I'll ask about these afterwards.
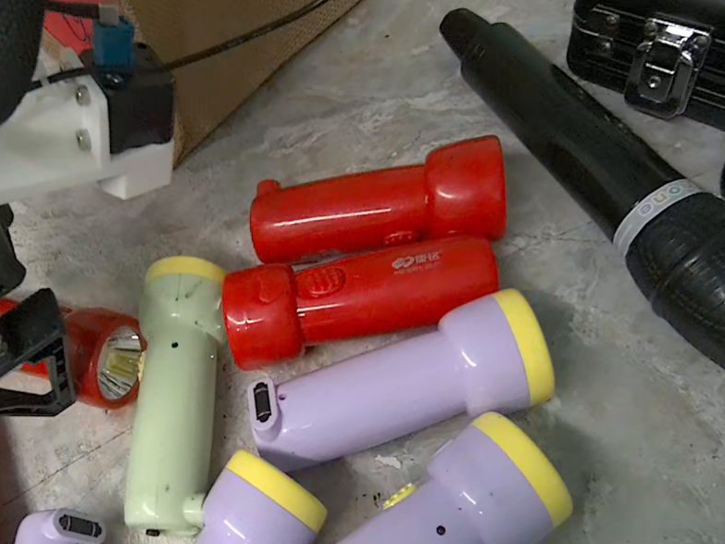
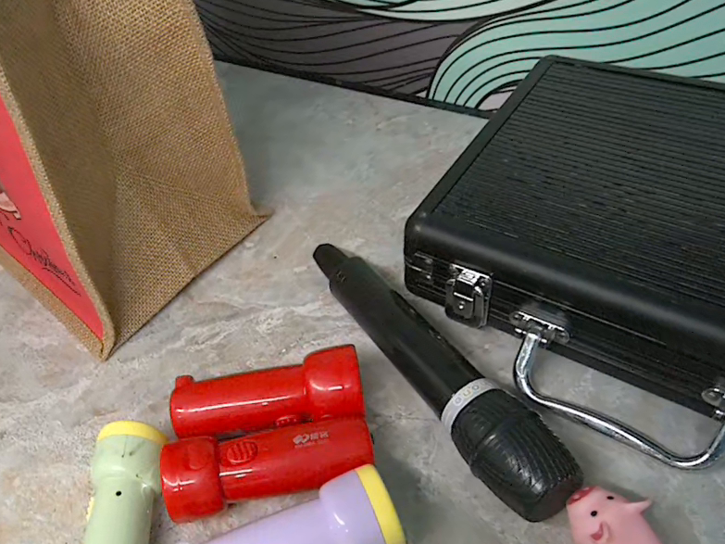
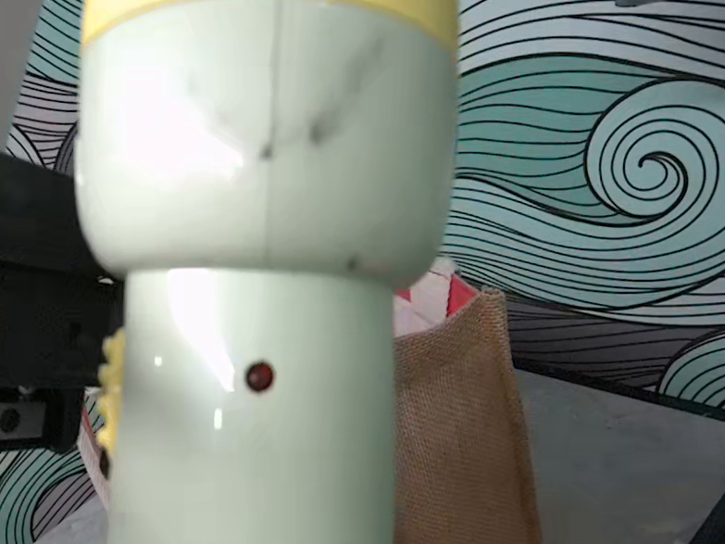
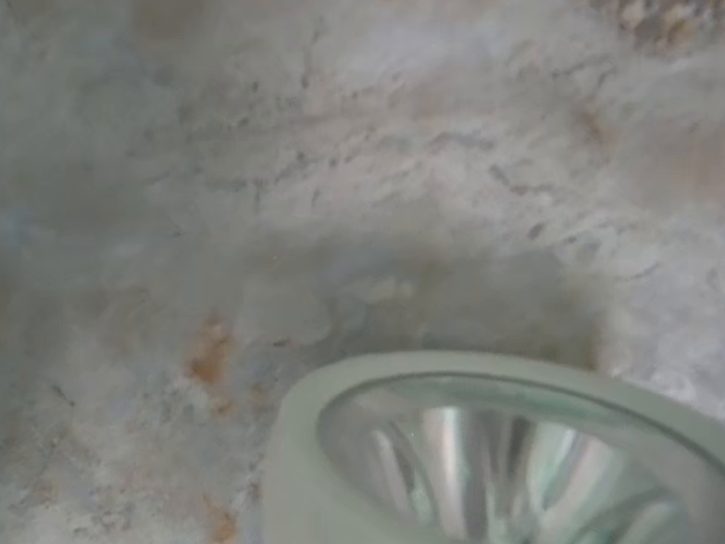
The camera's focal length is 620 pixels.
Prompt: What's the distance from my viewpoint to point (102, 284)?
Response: About 0.090 m

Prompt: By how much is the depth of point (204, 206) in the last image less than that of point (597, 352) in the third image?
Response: 0.575 m

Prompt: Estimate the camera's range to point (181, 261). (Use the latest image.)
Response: About 0.090 m

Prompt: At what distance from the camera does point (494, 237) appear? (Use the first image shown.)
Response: About 0.318 m

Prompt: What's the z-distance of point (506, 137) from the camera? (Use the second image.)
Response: About 0.475 m

